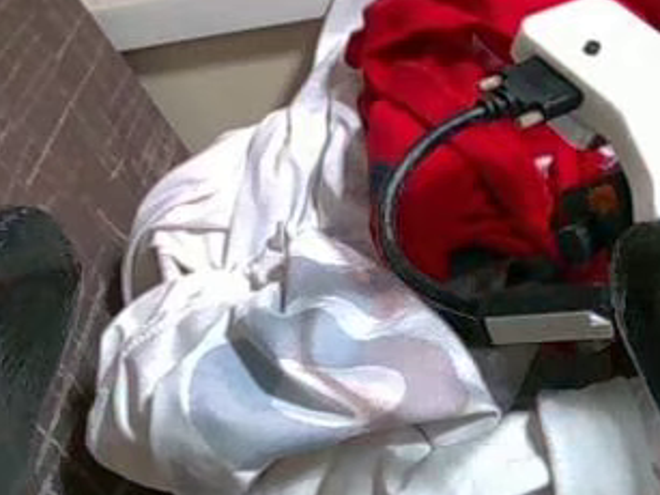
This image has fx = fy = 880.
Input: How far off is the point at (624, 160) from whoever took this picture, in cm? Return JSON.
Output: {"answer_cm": 24.9}
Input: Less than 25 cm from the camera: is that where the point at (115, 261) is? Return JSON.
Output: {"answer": false}
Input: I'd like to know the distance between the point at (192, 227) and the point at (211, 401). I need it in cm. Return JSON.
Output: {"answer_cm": 14.9}
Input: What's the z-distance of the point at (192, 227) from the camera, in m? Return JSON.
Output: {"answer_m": 0.421}
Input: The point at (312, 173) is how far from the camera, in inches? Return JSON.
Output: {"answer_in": 16.7}
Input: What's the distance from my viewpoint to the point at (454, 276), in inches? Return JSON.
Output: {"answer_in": 13.5}
